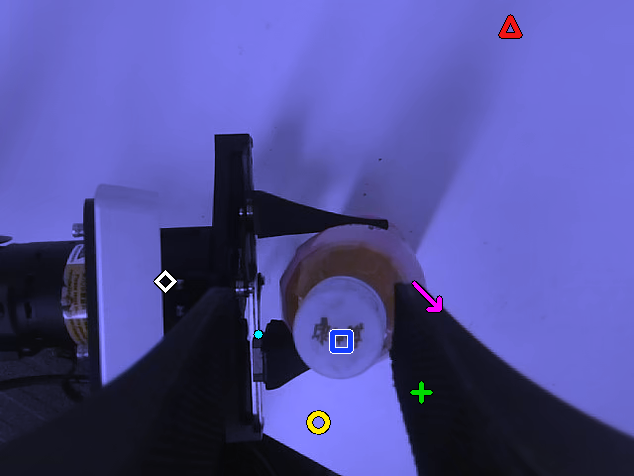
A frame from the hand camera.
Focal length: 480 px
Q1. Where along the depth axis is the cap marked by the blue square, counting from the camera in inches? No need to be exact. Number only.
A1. 6

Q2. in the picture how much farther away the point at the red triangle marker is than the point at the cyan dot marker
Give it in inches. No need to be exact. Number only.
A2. 4

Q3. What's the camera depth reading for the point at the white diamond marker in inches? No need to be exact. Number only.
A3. 8

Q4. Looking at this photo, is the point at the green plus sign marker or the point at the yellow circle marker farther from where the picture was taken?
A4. point at the yellow circle marker

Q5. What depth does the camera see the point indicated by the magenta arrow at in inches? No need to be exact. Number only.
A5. 4

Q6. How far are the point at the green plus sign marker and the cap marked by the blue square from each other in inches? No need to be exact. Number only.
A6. 2

